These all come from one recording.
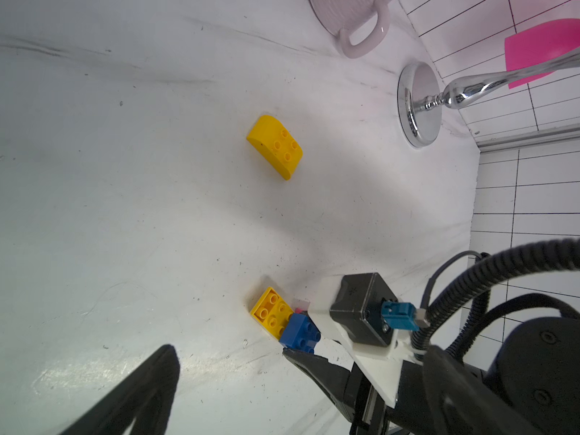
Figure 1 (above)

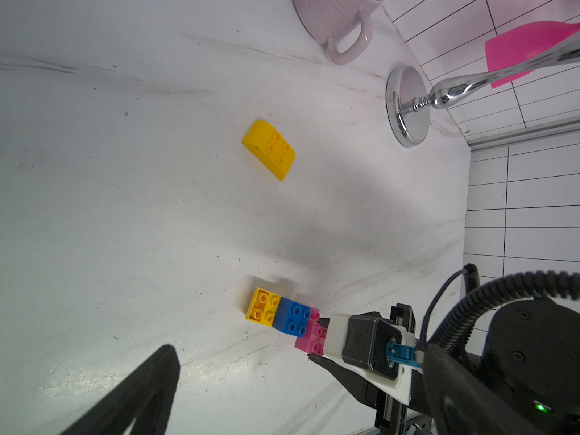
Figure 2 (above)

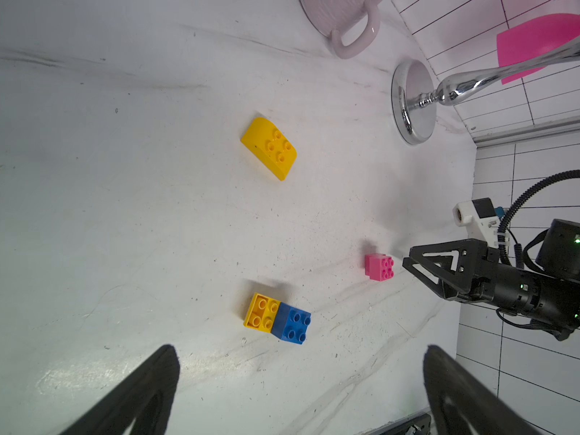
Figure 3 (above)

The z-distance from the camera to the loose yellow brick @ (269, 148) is 26 cm.
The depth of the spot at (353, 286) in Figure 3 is 39 cm.
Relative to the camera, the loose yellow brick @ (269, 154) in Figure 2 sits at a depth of 28 cm.
